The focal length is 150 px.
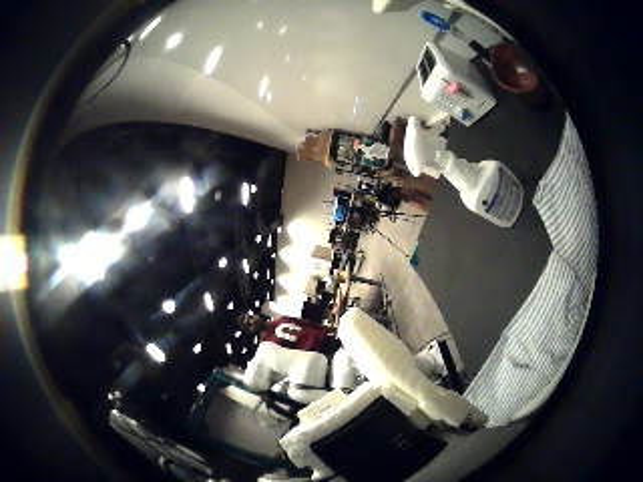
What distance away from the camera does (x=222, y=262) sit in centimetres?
336.2

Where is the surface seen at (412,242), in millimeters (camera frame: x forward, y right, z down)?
(1967, 1283, 53)

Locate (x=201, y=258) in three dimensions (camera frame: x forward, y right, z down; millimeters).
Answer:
(2838, -2651, 439)

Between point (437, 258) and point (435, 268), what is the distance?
1.34 inches

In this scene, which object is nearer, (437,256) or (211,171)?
(437,256)

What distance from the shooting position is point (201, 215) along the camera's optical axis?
104.33 inches

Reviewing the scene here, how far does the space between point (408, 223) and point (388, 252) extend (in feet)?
2.310

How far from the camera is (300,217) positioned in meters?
5.381

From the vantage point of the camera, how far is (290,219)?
5.491 metres

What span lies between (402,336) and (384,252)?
1.692 meters

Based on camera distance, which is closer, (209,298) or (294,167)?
(209,298)

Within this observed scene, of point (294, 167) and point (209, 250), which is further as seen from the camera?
point (294, 167)

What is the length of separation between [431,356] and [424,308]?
130.0cm

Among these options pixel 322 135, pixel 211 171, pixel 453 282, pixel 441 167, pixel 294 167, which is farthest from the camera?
pixel 294 167

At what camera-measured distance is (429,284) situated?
43.4cm

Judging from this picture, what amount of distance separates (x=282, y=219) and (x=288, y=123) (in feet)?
13.072

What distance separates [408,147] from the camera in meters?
0.180

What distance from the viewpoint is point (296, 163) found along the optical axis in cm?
494.7

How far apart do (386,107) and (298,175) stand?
4.460m

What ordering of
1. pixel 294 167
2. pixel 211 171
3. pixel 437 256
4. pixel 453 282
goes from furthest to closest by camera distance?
1. pixel 294 167
2. pixel 211 171
3. pixel 437 256
4. pixel 453 282

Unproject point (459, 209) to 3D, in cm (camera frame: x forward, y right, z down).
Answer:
(35.9, 41.6, -8.6)

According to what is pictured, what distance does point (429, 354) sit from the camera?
1.161 feet

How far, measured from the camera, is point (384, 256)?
2.847 m
